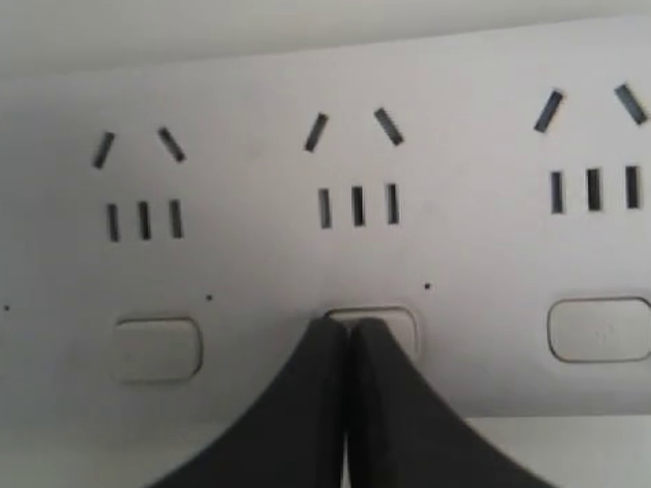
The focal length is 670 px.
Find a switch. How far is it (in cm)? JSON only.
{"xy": [588, 330], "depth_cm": 12.0}
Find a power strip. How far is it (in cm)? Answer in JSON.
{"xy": [549, 193], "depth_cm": 11.9}
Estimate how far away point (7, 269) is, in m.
0.14
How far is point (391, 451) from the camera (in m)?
0.07
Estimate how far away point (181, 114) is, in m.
0.13
